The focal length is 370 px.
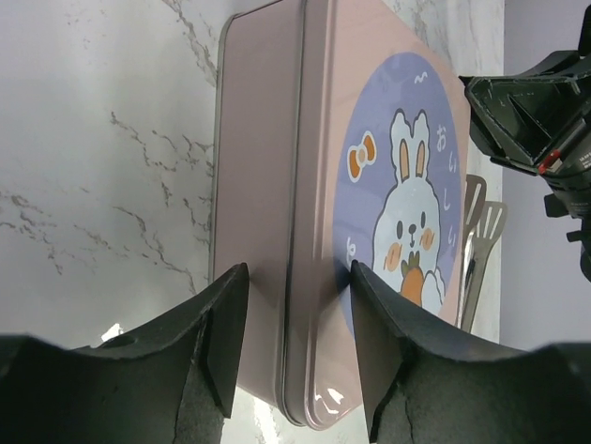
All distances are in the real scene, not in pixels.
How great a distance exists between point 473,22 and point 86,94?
1.582ft

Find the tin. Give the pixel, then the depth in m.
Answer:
(267, 184), 0.145 m

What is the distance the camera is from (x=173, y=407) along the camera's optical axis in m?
0.065

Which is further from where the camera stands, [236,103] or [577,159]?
[577,159]

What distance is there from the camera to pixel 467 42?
436 millimetres

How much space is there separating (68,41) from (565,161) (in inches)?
12.12

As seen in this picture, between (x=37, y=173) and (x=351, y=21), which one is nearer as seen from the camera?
(x=37, y=173)

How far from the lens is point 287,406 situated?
0.137 metres

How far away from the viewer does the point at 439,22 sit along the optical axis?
36.5 centimetres

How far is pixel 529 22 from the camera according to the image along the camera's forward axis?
0.589 meters

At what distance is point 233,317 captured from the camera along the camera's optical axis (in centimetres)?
11.3

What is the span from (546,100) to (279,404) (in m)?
0.269

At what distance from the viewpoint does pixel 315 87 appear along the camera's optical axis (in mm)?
132

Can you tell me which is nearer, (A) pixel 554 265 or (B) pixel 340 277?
(B) pixel 340 277

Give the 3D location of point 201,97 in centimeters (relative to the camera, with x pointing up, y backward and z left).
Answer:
(5.4, -16.0, 4.1)

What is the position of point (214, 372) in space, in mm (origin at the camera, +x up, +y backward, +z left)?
(-37, -90, 20)

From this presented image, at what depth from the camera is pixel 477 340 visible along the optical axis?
72mm

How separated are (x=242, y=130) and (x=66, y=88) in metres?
0.063
